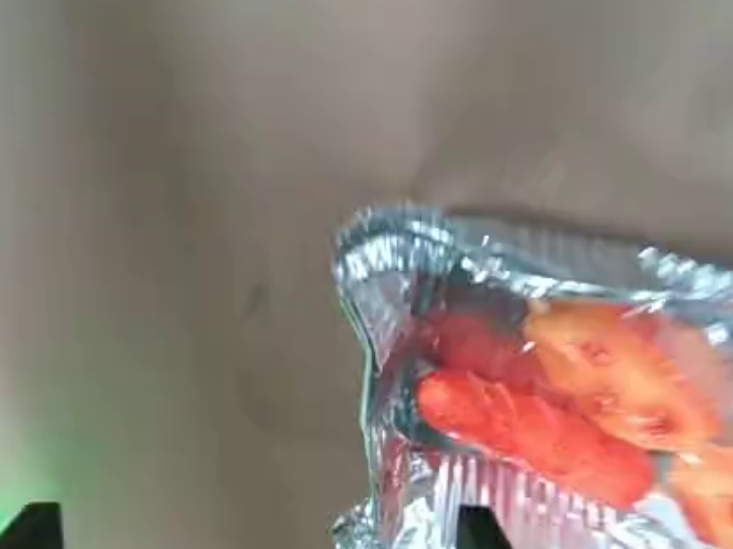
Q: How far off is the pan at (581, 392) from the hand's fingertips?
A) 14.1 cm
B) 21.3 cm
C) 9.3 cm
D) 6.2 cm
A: A)
